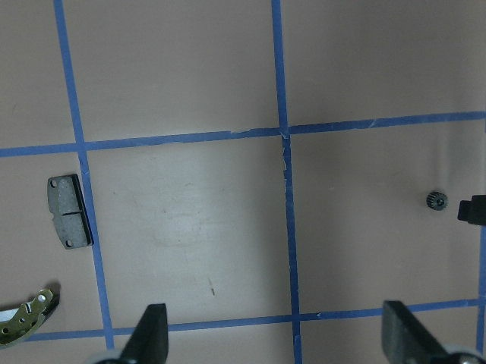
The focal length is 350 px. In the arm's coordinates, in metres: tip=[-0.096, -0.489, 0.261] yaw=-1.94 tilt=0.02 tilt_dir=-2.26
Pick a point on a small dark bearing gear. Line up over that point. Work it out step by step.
Small dark bearing gear: pixel (437, 200)
Spot straight below the gripper: (252, 203)
Gap right in the picture ~ 0.225 m
Gap up in the picture ~ 0.001 m
Picture right, in the arm's axes = (cos(yaw), sin(yaw)) = (cos(-1.94), sin(-1.94)) = (-0.361, -0.933)
Picture up, in the arm's axes = (-sin(yaw), cos(yaw)) = (0.933, -0.361)
Move = gap right * picture right + gap up * picture up = 0.225 * (-0.361, -0.933) + 0.001 * (0.933, -0.361) = (-0.080, -0.210) m
Goal = tip + move = (-0.096, -0.489) + (-0.080, -0.210) = (-0.176, -0.699) m
Distance to move = sqrt((-0.080)**2 + (-0.210)**2) = 0.225 m
Lined up before moving (within 0.02 m)? 0.225 >= 0.02, so no
